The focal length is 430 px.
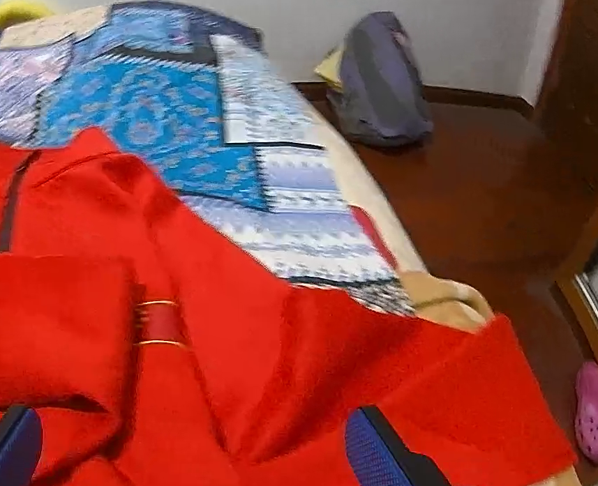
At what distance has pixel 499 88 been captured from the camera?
175.2 centimetres

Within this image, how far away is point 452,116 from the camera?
5.409ft

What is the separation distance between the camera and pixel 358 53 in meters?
1.340

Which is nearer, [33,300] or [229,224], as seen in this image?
[33,300]

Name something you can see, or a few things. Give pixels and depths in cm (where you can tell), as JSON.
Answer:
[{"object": "patchwork quilt", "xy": [135, 103], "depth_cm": 46.0}, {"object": "pink clog", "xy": [594, 413]}, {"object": "grey backpack", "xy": [380, 81], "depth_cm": 132.7}, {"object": "red jacket", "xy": [92, 368], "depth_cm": 19.3}]

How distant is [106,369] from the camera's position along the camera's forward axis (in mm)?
195

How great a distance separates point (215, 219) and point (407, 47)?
4.186 ft

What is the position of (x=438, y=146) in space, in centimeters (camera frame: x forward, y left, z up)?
(146.1, -51.3, 35.0)

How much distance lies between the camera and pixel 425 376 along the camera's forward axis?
0.788 feet

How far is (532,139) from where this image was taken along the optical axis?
5.538ft

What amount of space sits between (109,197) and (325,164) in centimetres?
25.7

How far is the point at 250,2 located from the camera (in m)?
1.278

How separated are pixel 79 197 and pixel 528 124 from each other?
2.035 metres

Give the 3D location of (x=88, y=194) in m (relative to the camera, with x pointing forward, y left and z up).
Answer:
(0.307, 0.164, 0.042)

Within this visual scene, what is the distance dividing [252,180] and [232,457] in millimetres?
295

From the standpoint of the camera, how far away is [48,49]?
0.553m

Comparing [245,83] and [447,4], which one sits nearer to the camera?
[245,83]

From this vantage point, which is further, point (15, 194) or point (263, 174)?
point (263, 174)
